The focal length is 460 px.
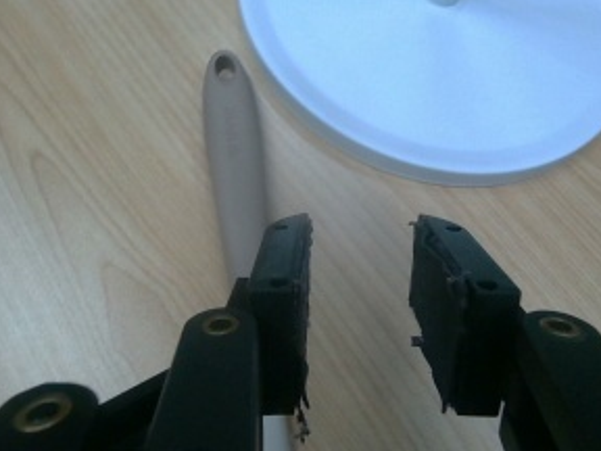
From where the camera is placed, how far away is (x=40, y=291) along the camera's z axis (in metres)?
0.174

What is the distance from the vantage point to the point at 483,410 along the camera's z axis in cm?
7.6

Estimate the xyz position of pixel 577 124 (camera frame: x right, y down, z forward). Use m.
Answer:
(0.133, -0.049, 0.213)

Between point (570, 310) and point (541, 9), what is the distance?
0.518 ft

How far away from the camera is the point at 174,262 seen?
183 millimetres

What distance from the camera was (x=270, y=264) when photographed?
82 mm

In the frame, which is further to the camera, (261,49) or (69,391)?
(261,49)

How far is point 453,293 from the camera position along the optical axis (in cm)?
7.6

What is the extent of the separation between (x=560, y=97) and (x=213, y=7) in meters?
0.177

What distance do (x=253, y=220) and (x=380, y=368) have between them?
77 millimetres

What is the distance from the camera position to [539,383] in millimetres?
60

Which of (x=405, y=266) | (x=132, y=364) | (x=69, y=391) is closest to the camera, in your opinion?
(x=69, y=391)

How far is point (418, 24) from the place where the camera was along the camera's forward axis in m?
0.225

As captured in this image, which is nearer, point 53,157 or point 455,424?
point 455,424

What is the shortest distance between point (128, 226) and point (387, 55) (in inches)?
5.57

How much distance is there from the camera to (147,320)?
0.174m

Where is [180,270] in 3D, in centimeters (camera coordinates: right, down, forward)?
(-4.8, 1.8, 18.2)

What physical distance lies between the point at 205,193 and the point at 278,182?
0.104 ft

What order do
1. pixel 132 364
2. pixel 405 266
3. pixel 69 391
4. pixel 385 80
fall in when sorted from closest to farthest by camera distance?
pixel 69 391 < pixel 132 364 < pixel 405 266 < pixel 385 80

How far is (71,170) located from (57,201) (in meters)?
0.015

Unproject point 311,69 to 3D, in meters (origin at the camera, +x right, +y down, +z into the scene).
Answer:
(0.005, -0.072, 0.210)

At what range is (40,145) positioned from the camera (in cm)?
19.5

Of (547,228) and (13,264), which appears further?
(547,228)
